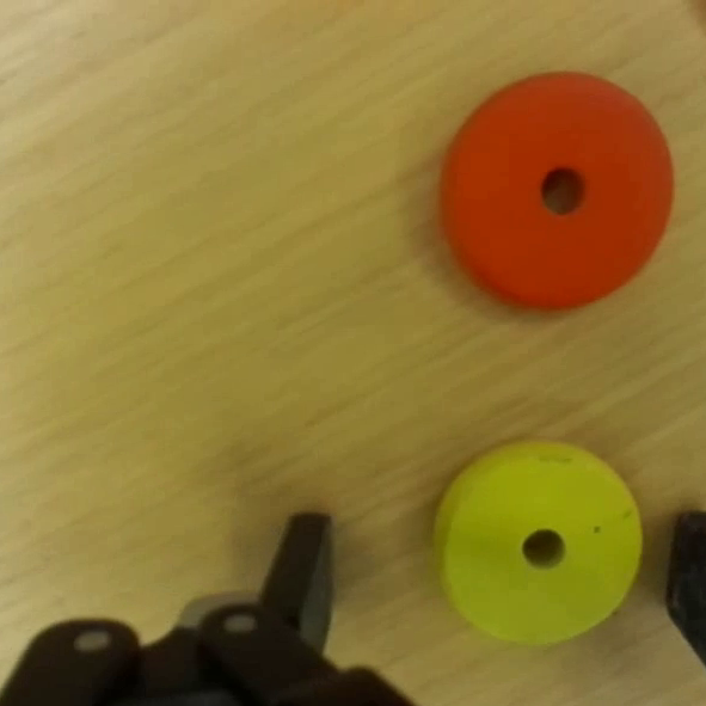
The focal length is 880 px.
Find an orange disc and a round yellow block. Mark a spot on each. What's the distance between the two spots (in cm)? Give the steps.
Orange disc: pixel (557, 169), depth ≈ 13.7 cm
Round yellow block: pixel (535, 535), depth ≈ 15.7 cm
Difference across the image ≈ 6.0 cm
Depth difference = 15.7 − 13.7 = 2.0 cm
Distance = √(difference across the image² + depth difference²) = √(6.0² + 2.0²) = 6.3 cm
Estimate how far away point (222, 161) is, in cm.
14.6
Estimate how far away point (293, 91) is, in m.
0.14
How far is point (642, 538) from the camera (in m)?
0.15
